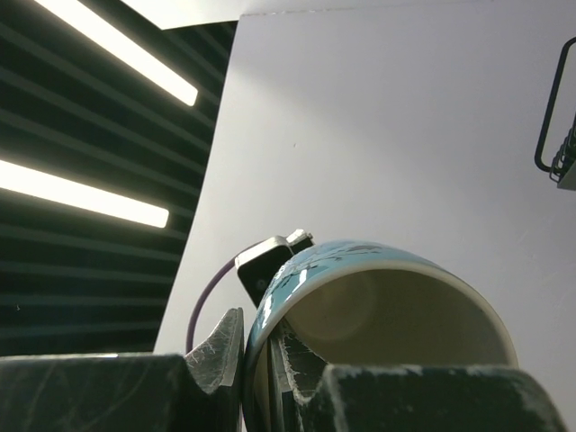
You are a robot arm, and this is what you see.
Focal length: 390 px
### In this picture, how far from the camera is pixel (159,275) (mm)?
Maybe 3029 mm.

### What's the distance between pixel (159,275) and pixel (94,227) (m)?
approx 0.74 m

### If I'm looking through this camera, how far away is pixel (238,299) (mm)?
Roughly 781 mm from the viewpoint.

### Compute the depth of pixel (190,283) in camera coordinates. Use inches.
It's roughly 35 in from the lens.

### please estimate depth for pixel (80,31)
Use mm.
The depth is 2134 mm.

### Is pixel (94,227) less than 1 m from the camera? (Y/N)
N

